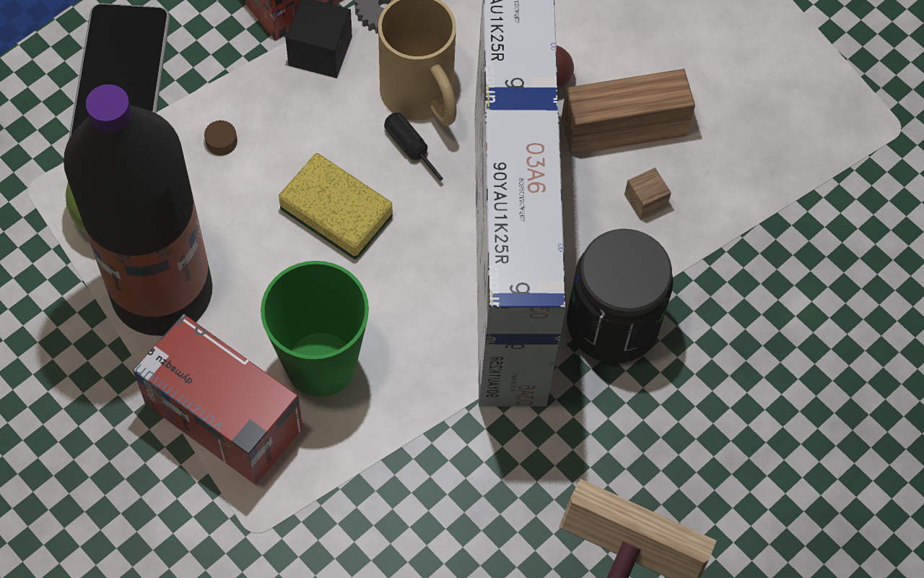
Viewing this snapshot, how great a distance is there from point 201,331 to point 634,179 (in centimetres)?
40.4

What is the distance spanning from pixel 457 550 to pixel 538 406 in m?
0.144

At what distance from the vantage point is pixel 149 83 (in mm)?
1626

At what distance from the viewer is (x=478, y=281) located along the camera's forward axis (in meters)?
1.516

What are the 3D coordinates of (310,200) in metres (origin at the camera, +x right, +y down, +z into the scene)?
(-0.132, -0.077, 1.560)

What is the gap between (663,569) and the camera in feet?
3.543

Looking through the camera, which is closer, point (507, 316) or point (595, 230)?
point (507, 316)

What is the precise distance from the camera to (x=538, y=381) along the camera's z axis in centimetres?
146.1

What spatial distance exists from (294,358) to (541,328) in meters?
0.201

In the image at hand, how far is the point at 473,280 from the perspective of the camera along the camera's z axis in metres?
1.561

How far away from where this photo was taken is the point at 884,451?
1.505m

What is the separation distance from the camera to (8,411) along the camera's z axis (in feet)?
4.915

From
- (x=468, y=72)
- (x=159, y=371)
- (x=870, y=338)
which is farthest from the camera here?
(x=468, y=72)

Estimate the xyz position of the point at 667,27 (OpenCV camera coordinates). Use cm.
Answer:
(19.2, -24.5, 167.7)

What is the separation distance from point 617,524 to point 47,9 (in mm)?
1598

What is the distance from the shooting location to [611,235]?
1462 millimetres

